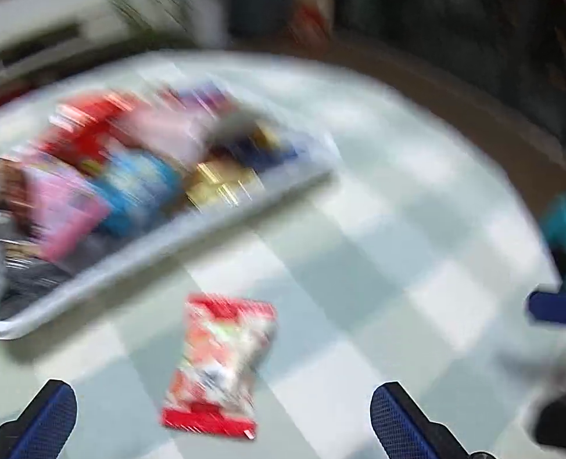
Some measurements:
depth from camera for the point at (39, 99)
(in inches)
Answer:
15.1 inches
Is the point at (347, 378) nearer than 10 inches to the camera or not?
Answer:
yes
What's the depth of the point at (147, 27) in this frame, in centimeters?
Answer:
164.2 centimeters
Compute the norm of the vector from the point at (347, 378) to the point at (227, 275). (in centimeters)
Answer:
9.5 centimeters
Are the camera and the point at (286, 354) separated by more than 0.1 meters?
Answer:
yes
